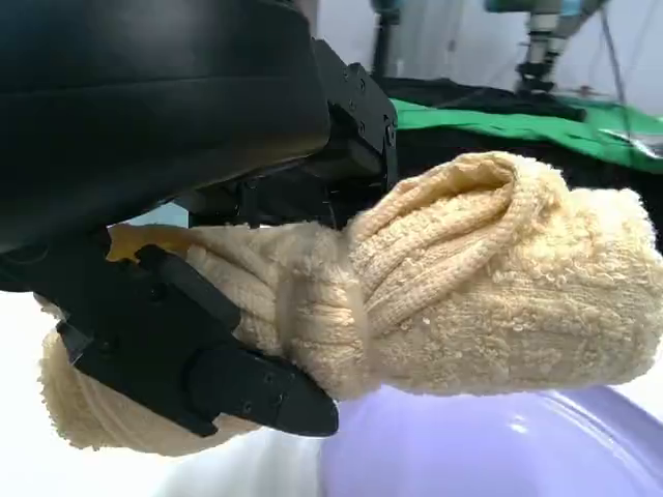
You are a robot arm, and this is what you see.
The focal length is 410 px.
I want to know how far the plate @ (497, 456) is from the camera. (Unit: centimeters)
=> About 22.4 cm.
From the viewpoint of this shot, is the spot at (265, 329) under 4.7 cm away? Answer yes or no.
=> no
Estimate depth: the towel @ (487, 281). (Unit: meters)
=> I'd estimate 0.103 m.
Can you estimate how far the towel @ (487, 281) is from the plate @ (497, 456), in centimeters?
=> Somewhere around 16.9 cm.
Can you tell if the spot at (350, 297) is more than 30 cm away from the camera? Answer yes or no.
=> no
